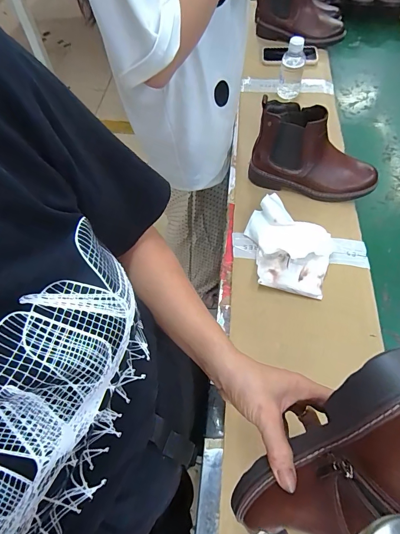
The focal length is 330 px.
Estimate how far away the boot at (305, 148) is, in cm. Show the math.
Opposite edges: (252, 148), (378, 173)
Physical size ≈ 24.7 cm
Size in the image = sqrt((378 - 252)^2 + (173 - 148)^2) = 128 px
Distance from the camera = focal length * physical size / size in the image = 330 * 24.7 / 128 = 63.7 cm
